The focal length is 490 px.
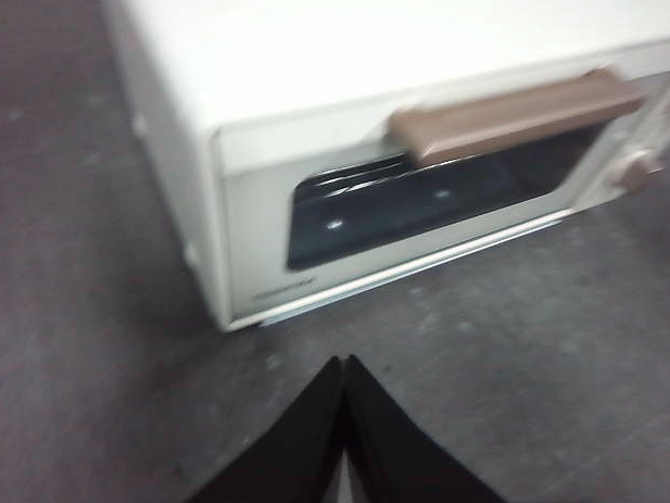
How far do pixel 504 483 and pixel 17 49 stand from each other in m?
0.559

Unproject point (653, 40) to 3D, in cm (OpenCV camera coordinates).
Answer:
(16.3, -10.8, 25.0)

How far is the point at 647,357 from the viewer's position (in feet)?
1.240

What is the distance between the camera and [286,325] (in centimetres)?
35.4

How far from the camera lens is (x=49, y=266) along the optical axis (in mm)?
355

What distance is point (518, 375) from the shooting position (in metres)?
0.355

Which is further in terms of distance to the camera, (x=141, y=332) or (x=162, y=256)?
(x=162, y=256)

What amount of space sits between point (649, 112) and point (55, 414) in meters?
0.416

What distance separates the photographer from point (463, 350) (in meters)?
0.361

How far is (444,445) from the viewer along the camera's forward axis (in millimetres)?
319

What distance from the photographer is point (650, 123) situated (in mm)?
330

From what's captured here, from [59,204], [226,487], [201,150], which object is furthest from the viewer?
[59,204]

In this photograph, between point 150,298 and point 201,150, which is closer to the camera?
point 201,150

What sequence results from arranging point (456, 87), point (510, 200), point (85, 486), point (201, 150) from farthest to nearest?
point (510, 200) → point (85, 486) → point (456, 87) → point (201, 150)

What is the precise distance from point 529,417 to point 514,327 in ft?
0.226

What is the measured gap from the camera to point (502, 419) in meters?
0.334

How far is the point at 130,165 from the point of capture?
41.7cm

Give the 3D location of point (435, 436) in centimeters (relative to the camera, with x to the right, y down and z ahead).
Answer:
(6.6, 12.1, 32.2)

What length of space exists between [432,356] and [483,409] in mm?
48

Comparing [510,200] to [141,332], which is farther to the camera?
[510,200]

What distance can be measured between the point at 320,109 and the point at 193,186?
0.224 ft

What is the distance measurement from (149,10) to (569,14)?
200 millimetres

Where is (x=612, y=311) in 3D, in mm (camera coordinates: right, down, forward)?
(226, 49, 399)
